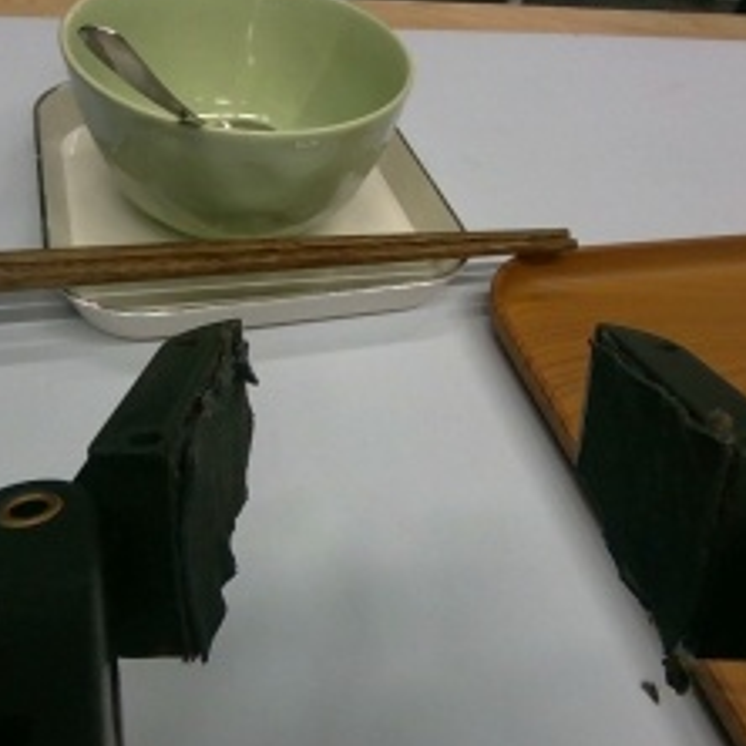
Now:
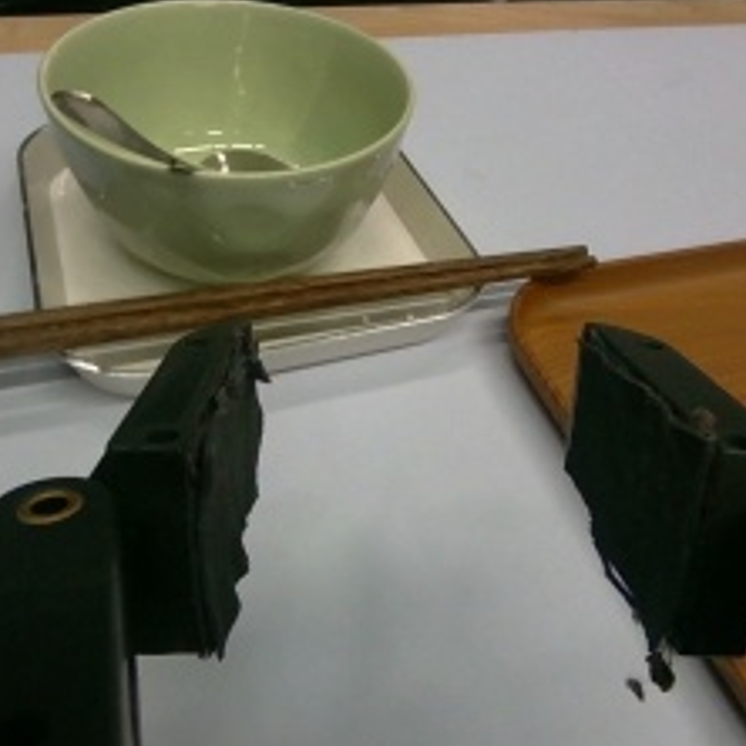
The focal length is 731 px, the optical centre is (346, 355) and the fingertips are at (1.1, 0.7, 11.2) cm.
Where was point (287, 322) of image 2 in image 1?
[280, 279]
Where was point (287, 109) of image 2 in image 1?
[293, 83]
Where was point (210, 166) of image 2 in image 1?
[217, 126]
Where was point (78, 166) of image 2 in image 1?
[92, 118]
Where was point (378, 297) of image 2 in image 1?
[367, 261]
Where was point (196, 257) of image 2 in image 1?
[198, 211]
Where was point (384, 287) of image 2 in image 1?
[374, 252]
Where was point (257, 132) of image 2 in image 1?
[263, 104]
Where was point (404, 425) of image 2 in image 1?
[385, 382]
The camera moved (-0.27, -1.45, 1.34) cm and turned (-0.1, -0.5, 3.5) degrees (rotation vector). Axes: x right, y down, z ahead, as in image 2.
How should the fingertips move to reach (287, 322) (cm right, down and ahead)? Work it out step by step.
In image 1: (280, 279)
Lens distortion: small
Without the rotation = (280, 279) rotated by (0.1, 0.5, -3.5) degrees = (282, 282)
Shift in y = 282 - 322 = -40 px
Pixels from centre = 282 - 355 = -73 px
Depth = (focal length × move down - pixels from centre × move ahead) / shift = (731 × (-1.45) - (-73) × 1.34) / (-40) = (-1059.95 - (-97.82)) / (-40) = -962.13 / (-40) = 24.1 cm
Right of the camera = (x - centre x) × depth / focal length = (287 - 346) × 24.1 / 731 = -1.9 cm
Down from the camera = (y - centre y) × depth / focal length = (322 - 355) × 24.1 / 731 = -1.1 cm
Offset = (right, down, depth) - fingertips = (-1.9, -1.1, 24.1) - (1.1, 0.7, 11.2) = (-3.0, -1.8, 12.9) cm
Between the fingers? no
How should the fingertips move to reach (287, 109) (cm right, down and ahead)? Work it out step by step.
In image 1: (293, 83)
Lens distortion: small
Without the rotation = (293, 83) rotated by (0.1, 0.5, -3.5) degrees = (283, 85)
Shift in y = 85 - 109 = -24 px
Pixels from centre = 85 - 355 = -270 px
Depth = (focal length × move down - pixels from centre × move ahead) / shift = (731 × (-1.45) - (-270) × 1.34) / (-24) = (-1059.95 - (-361.8)) / (-24) = -698.15 / (-24) = 29.1 cm
Right of the camera = (x - centre x) × depth / focal length = (287 - 346) × 29.1 / 731 = -2.3 cm
Down from the camera = (y - centre y) × depth / focal length = (109 - 355) × 29.1 / 731 = -9.8 cm
Offset = (right, down, depth) - fingertips = (-2.3, -9.8, 29.1) - (1.1, 0.7, 11.2) = (-3.4, -10.5, 17.9) cm
Between the fingers? no
